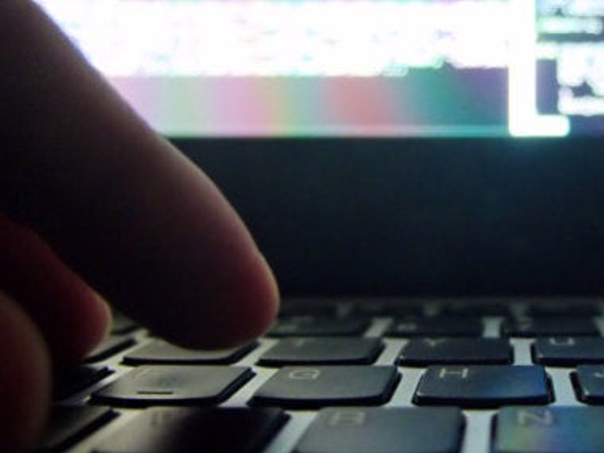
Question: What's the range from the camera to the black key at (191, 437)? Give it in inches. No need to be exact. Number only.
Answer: 5

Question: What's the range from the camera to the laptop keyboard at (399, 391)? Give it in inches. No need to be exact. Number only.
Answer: 6

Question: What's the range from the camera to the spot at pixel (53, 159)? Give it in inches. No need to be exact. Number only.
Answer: 6

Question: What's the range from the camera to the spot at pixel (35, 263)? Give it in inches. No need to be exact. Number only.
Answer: 6

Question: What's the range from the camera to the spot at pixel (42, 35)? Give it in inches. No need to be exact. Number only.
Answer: 6

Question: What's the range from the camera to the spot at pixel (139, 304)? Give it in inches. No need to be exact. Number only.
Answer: 6

